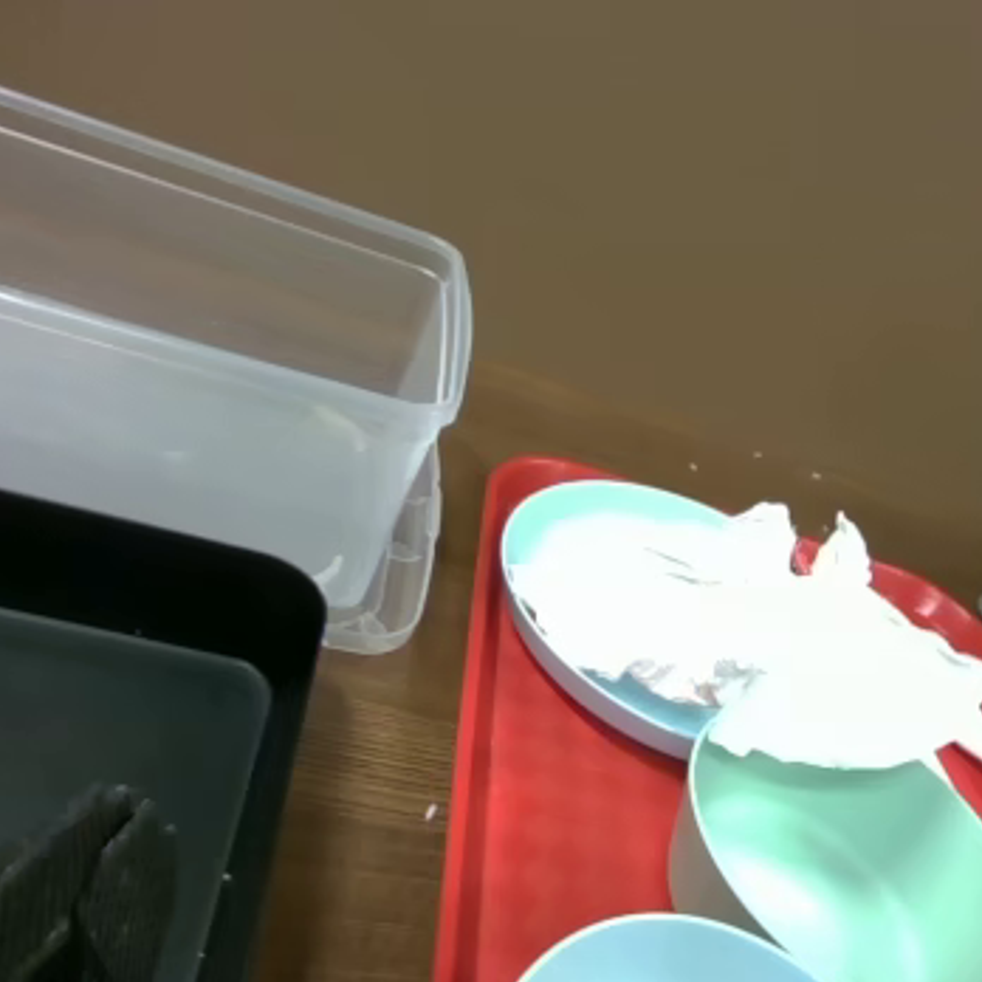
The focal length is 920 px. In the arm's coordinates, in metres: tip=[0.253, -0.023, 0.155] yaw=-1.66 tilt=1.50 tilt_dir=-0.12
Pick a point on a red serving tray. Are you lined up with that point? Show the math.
Red serving tray: at (568, 791)
Going straight down, the gripper lands: below the image
Offset right in the image ≈ 0.052 m
Offset up in the image ≈ 0.166 m
Image right, in the arm's axes = (cos(yaw), sin(yaw)) = (cos(-1.66), sin(-1.66)) = (-0.089, -0.996)
Image up, in the arm's axes = (-sin(yaw), cos(yaw)) = (0.996, -0.089)
Move = offset right · image right + offset up · image up = 0.052 · (-0.089, -0.996) + 0.166 · (0.996, -0.089) = (0.161, -0.067) m
New position = tip + move = (0.253, -0.023) + (0.161, -0.067) = (0.414, -0.090) m
Distance to move = √(0.161² + (-0.067)²) = 0.174 m
Lined up (within 0.02 m)? 0.174 ≥ 0.02, so no
